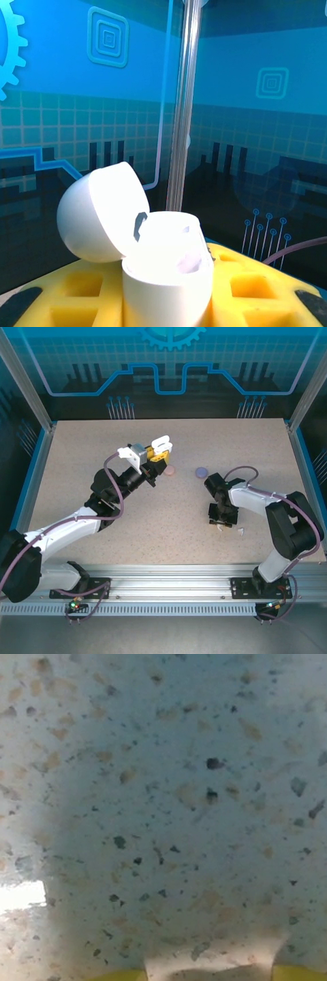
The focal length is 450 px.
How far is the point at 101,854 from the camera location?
0.079 m

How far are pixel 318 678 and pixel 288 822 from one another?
23 millimetres

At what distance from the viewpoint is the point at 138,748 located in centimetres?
7.1

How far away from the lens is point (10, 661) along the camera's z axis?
0.067 m

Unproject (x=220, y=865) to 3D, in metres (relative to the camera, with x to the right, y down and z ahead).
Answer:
(0.010, 0.008, 0.079)

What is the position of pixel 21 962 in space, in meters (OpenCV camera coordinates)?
(-0.028, 0.029, 0.091)

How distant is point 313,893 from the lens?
0.261ft

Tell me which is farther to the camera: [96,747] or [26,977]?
[26,977]

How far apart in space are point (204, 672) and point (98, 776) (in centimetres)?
2.3

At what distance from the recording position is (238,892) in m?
0.081

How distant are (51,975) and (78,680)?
0.059 m

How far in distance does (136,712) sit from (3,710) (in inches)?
0.79

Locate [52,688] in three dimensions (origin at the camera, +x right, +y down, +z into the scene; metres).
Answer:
(-0.016, -0.019, 0.068)

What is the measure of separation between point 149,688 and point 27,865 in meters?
0.038

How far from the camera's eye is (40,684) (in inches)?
2.66

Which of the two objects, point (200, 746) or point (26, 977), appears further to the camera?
point (26, 977)

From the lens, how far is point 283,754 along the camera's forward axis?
0.069 metres

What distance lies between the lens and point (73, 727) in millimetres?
70

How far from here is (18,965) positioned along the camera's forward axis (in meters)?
0.092
